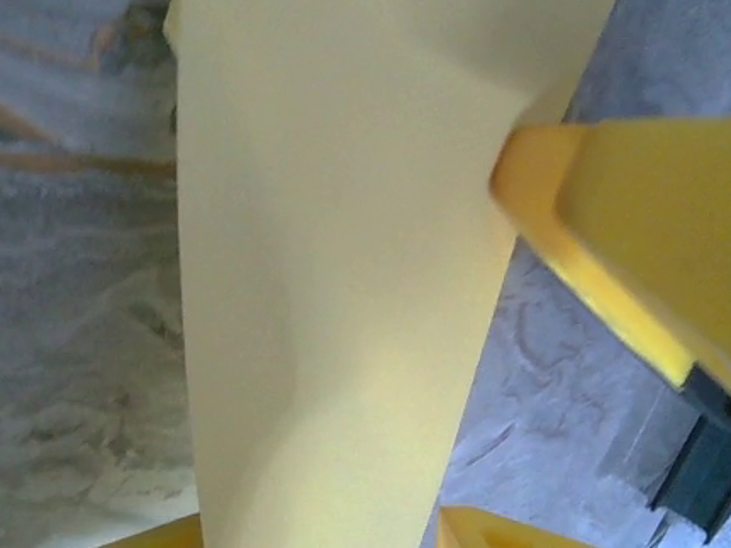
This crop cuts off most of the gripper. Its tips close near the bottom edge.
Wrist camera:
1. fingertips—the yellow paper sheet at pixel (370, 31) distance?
My estimate: 2.8 in.
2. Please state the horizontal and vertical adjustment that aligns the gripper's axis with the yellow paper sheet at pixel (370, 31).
It's 0.2 in to the right and 2.6 in up.
